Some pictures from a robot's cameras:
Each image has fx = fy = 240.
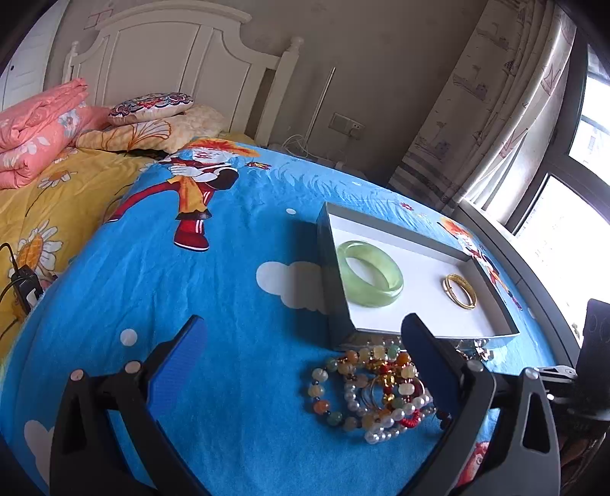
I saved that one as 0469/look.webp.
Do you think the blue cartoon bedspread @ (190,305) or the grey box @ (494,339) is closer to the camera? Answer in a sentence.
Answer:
Of the blue cartoon bedspread @ (190,305) and the grey box @ (494,339), nearest the camera position is the blue cartoon bedspread.
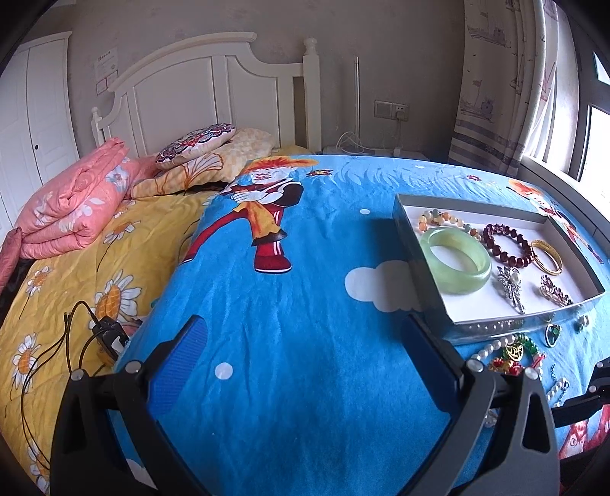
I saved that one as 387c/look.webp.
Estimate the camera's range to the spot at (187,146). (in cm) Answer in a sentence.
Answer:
From the look of it, the spot at (187,146) is 74.5 cm from the camera.
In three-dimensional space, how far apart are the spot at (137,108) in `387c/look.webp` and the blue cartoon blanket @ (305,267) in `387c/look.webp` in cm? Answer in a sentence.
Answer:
The distance from the spot at (137,108) in `387c/look.webp` to the blue cartoon blanket @ (305,267) in `387c/look.webp` is 149.0 cm.
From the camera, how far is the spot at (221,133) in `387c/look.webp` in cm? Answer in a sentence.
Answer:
Along the camera's viewing axis, the spot at (221,133) in `387c/look.webp` is 81.8 cm out.
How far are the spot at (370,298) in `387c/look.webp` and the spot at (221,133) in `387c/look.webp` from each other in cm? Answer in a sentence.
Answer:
The spot at (370,298) in `387c/look.webp` and the spot at (221,133) in `387c/look.webp` sit about 90.5 cm from each other.
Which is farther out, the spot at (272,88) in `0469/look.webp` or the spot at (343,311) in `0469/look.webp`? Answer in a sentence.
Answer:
Measured from the camera, the farther of the spot at (272,88) in `0469/look.webp` and the spot at (343,311) in `0469/look.webp` is the spot at (272,88) in `0469/look.webp`.
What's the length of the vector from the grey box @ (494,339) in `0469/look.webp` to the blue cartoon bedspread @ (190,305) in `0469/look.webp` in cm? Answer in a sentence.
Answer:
Taking depth into account, the grey box @ (494,339) in `0469/look.webp` and the blue cartoon bedspread @ (190,305) in `0469/look.webp` are 30.3 cm apart.
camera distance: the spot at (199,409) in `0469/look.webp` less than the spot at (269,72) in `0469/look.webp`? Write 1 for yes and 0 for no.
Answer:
1
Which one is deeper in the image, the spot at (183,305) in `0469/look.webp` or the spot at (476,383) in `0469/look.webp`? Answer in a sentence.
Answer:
Of the spot at (476,383) in `0469/look.webp` and the spot at (183,305) in `0469/look.webp`, the one sitting further away is the spot at (183,305) in `0469/look.webp`.
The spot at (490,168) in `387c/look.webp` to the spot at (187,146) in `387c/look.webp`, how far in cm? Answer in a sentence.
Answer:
Measured in 3D, the distance from the spot at (490,168) in `387c/look.webp` to the spot at (187,146) in `387c/look.webp` is 117.9 cm.
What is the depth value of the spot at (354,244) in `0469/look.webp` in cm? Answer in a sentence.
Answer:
Measured from the camera, the spot at (354,244) in `0469/look.webp` is 23.7 cm away.
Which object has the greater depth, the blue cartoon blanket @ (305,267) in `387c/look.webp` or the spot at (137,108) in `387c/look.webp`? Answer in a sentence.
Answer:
Comparing the blue cartoon blanket @ (305,267) in `387c/look.webp` with the spot at (137,108) in `387c/look.webp`, the object at greater depth is the spot at (137,108) in `387c/look.webp`.
